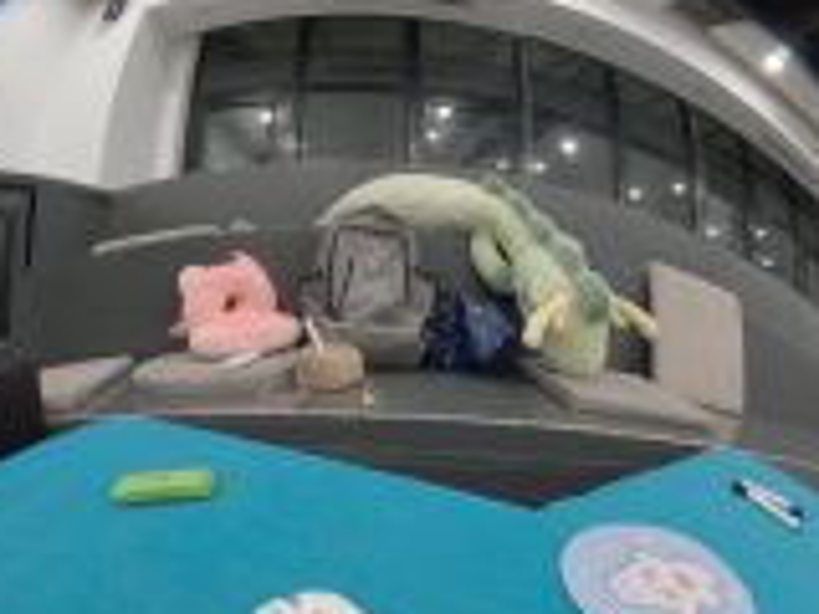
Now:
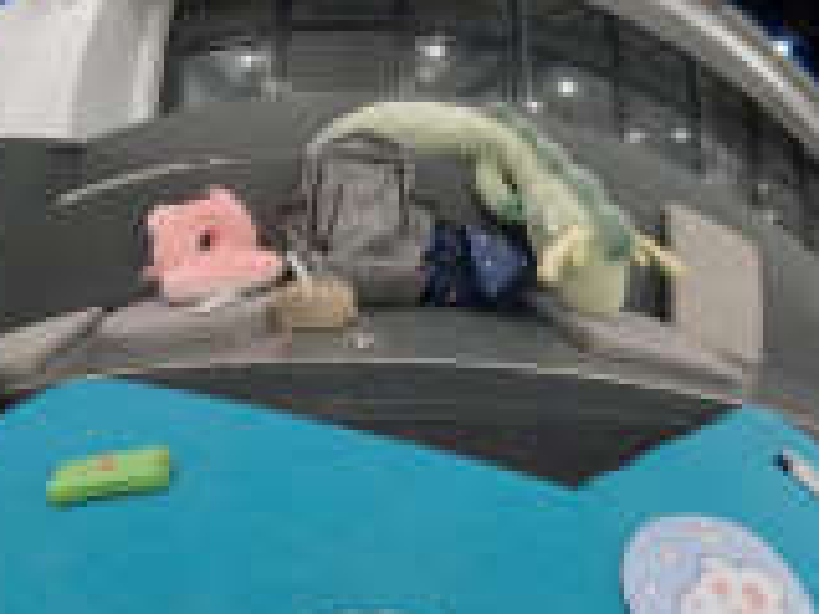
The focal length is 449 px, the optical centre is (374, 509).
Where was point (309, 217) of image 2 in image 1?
[324, 286]
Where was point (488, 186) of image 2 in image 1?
[483, 258]
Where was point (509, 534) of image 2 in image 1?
[473, 535]
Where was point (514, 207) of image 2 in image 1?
[505, 277]
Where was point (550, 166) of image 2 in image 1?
[538, 237]
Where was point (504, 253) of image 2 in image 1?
[495, 321]
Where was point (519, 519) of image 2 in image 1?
[482, 526]
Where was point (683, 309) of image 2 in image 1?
[663, 364]
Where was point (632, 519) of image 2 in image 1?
[577, 526]
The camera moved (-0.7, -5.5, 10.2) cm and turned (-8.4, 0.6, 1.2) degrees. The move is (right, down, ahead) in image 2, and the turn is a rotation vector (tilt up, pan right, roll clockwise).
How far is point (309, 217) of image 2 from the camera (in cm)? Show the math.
Match in image 1: (324, 286)
Lens distortion: too large to triangulate
Depth ≈ 82.2 cm
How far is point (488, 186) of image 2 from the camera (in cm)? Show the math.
Match in image 1: (483, 258)
Lens distortion: too large to triangulate
Depth ≈ 86.3 cm
